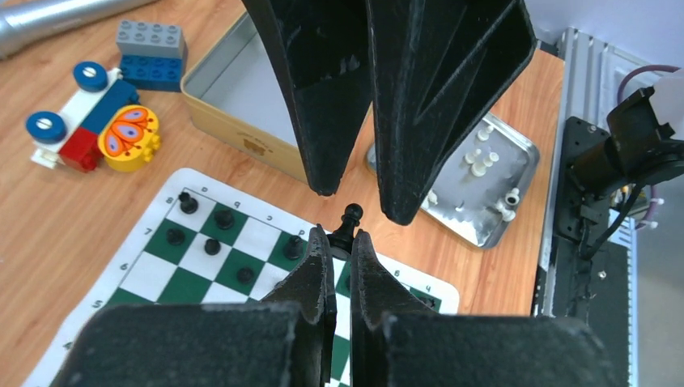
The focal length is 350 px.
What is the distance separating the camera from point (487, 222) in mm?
420

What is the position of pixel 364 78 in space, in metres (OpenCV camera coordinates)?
(0.010, -0.051, 0.156)

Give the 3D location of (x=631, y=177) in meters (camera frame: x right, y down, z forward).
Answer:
(0.331, -0.018, 0.390)

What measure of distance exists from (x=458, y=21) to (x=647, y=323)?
48.9cm

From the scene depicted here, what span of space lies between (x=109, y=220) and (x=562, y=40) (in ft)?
2.42

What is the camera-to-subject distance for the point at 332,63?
0.463 feet

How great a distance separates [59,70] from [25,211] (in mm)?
169

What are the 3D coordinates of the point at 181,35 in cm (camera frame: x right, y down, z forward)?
(-18.6, -18.4, 40.8)

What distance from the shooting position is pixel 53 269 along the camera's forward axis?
0.32 m

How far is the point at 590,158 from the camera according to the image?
17.20 inches

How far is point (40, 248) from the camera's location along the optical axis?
32.1 centimetres

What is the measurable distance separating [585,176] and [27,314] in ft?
2.02

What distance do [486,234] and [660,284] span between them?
0.789ft

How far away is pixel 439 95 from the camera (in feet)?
0.37

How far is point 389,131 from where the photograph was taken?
4.23 inches

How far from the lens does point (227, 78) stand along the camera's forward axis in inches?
16.94

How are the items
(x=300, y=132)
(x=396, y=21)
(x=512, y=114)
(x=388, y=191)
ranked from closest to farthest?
1. (x=396, y=21)
2. (x=388, y=191)
3. (x=300, y=132)
4. (x=512, y=114)

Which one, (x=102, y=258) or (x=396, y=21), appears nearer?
(x=396, y=21)

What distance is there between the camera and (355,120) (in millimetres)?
158

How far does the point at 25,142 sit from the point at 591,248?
0.64 m

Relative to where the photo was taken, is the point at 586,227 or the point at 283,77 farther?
the point at 586,227

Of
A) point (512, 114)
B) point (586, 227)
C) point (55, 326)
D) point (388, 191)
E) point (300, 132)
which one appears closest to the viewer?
point (388, 191)
